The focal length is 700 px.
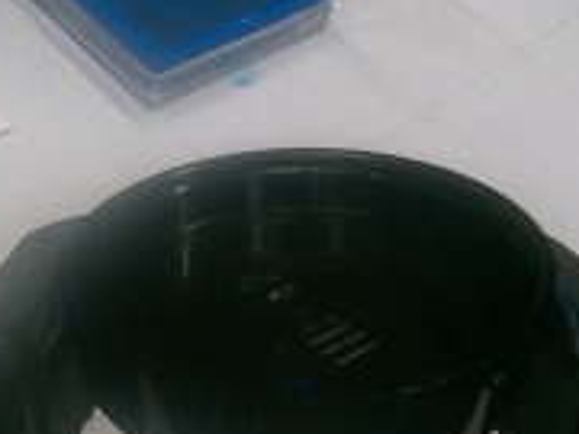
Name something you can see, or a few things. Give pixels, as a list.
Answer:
- cap (303,307)

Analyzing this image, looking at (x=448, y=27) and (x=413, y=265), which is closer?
(x=413, y=265)

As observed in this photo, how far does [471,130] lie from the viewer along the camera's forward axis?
0.841ft

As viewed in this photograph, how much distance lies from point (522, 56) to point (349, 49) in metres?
0.078

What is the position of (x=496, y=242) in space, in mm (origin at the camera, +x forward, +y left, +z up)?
(107, -30, -4)

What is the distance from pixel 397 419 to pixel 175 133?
0.151 m

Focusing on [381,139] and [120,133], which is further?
[381,139]

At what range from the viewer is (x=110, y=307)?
0.104m

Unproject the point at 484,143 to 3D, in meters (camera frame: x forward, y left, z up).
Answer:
(0.253, -0.067, 0.026)

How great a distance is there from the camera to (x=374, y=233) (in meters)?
0.124

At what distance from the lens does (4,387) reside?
7.1 cm

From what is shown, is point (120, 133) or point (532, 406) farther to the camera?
point (120, 133)

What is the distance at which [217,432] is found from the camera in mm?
79

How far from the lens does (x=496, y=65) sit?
287 millimetres

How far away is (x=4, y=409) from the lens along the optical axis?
0.071 metres

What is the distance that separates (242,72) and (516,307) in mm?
164

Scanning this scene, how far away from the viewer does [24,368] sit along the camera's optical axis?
71 mm
